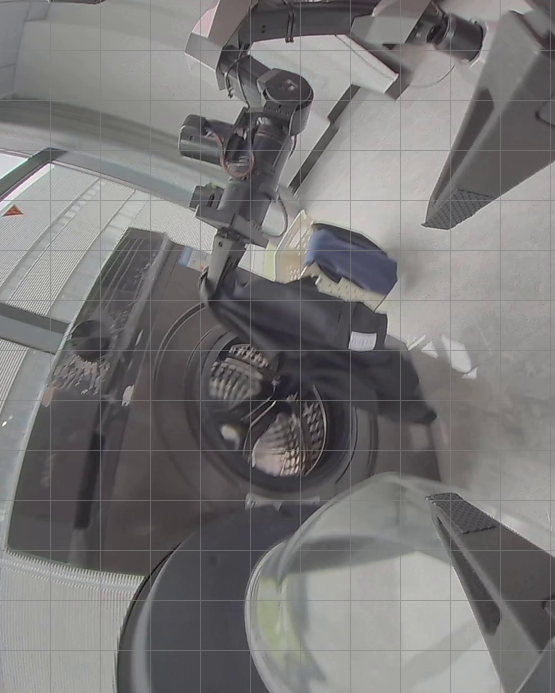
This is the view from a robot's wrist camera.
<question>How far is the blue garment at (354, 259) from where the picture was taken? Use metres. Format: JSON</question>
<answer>{"answer_m": 0.856}</answer>
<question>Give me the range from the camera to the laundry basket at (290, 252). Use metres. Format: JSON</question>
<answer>{"answer_m": 1.232}</answer>
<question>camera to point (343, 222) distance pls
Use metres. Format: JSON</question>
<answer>{"answer_m": 1.513}</answer>
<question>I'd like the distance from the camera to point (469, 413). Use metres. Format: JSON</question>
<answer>{"answer_m": 0.600}</answer>
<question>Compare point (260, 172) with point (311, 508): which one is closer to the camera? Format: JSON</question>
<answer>{"answer": "point (260, 172)"}</answer>
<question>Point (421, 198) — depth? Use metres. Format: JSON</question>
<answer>{"answer_m": 0.980}</answer>
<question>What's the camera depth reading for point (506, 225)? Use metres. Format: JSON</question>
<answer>{"answer_m": 0.623}</answer>
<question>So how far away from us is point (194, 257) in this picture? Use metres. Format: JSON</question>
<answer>{"answer_m": 0.564}</answer>
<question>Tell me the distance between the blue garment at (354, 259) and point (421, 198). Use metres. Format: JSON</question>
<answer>{"answer_m": 0.474}</answer>
